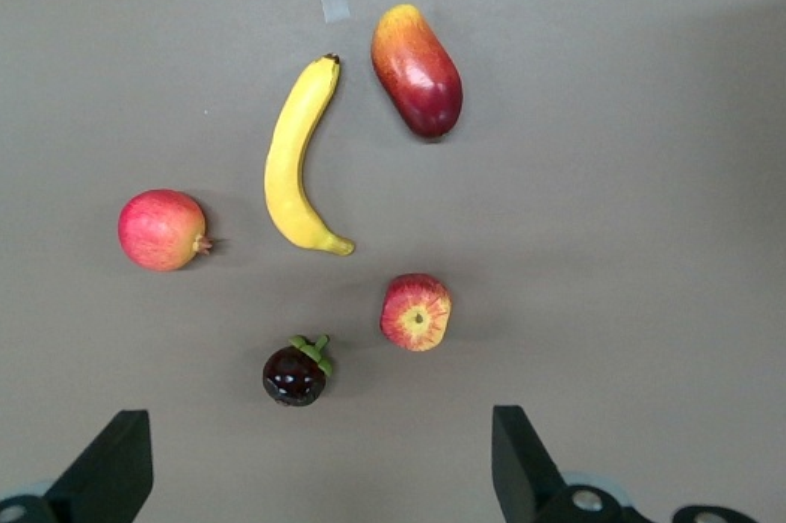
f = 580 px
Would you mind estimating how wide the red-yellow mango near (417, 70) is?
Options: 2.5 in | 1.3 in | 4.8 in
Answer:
2.5 in
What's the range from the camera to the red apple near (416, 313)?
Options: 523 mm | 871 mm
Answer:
523 mm
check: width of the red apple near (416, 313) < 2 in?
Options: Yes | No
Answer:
No
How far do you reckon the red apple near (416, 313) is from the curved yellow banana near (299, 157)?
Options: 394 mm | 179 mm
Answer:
179 mm
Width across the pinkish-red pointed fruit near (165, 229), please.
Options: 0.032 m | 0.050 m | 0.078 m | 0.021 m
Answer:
0.078 m
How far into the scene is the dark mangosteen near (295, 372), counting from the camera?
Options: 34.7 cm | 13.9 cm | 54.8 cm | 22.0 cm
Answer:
54.8 cm
